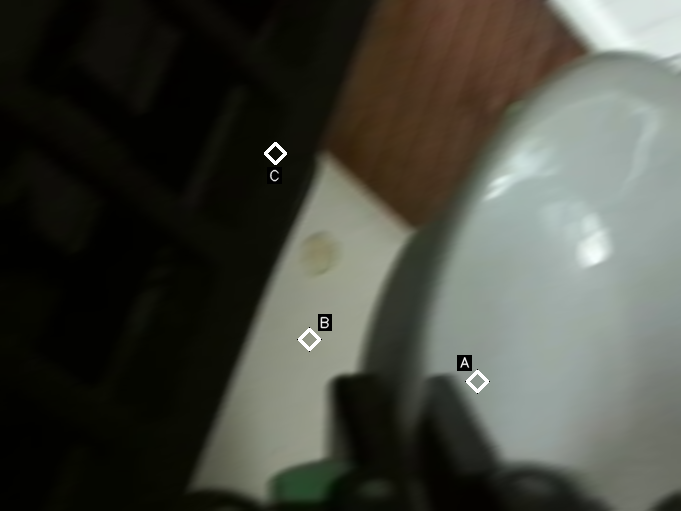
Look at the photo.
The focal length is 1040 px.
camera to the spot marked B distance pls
0.310 metres.
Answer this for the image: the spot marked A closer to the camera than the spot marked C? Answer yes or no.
Yes.
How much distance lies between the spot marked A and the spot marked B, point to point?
0.118 metres.
